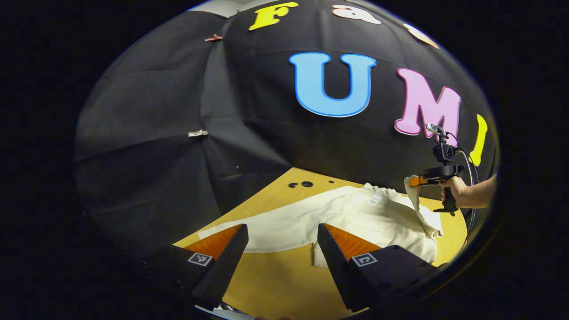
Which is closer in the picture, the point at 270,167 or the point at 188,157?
the point at 188,157

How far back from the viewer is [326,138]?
60.6cm

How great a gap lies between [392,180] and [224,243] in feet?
2.365

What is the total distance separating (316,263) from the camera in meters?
0.248

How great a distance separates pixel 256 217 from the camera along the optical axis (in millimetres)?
417

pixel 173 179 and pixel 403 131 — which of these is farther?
pixel 173 179

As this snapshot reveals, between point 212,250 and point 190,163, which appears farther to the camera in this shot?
point 190,163

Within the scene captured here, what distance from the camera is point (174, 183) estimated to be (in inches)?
22.33

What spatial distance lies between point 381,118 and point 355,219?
0.430 m

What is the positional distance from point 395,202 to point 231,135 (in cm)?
88.0

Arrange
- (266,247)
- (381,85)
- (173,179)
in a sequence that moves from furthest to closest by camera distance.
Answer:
(173,179)
(381,85)
(266,247)

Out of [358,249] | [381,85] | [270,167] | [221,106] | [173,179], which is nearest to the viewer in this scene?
[358,249]

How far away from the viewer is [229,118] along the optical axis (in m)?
0.703

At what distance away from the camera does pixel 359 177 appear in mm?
631

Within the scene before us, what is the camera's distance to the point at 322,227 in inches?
5.50

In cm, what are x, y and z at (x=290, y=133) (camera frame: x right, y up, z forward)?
(3.4, 16.6, 68.1)

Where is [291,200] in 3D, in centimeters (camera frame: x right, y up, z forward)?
(2.9, -16.3, 52.4)

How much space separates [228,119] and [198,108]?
0.184 meters

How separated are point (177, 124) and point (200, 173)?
0.326 meters

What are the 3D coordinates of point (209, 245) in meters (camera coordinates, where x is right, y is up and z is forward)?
(-0.064, -0.081, 0.092)

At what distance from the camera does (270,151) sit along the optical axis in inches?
31.32

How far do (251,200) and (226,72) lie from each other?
767mm

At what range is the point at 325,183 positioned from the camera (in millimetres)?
661
